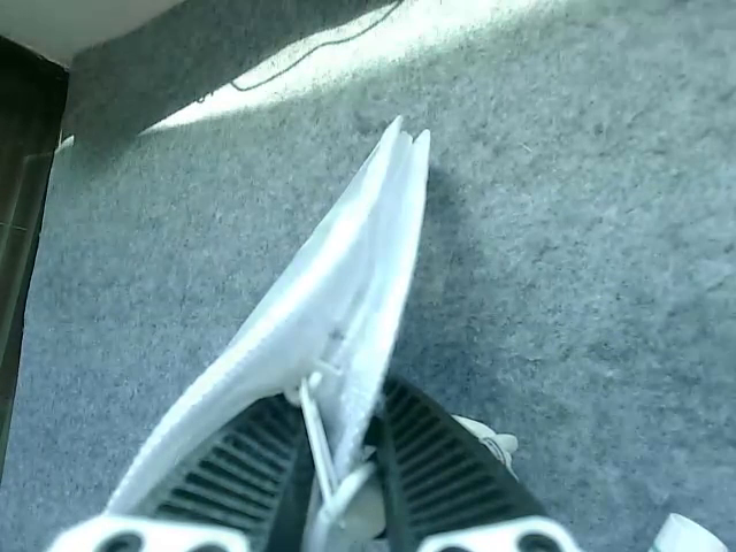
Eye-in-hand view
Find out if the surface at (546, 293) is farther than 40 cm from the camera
nope
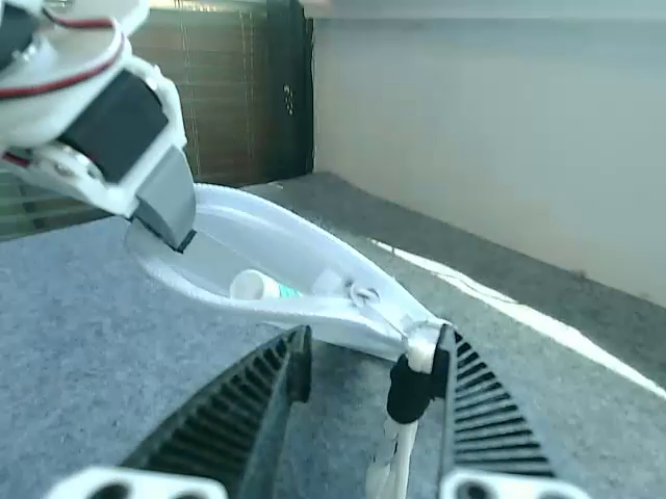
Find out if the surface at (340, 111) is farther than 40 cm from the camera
yep
